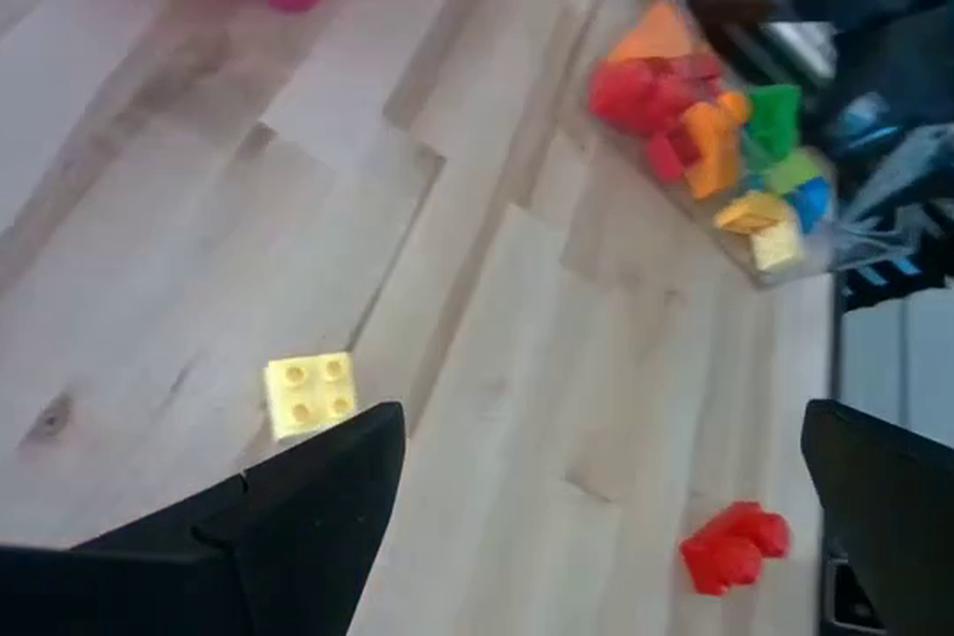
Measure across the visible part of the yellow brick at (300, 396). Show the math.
True span ≈ 3.5 cm
Endpoints: (265, 401), (354, 390)
Apparent span = √((354 − 265)² + (401 − 390)²) = 90 px
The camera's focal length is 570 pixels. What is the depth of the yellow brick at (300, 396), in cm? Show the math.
Distance from the camera = focal length × true span / apparent span = 570 × 3.5 / 90 = 22.2 cm
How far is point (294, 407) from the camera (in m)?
0.23
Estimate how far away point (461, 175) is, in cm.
33.1
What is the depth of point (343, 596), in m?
0.08
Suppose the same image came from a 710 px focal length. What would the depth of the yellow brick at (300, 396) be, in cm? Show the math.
Distance from the camera = focal length × true span / apparent span = 710 × 3.5 / 90 = 27.6 cm
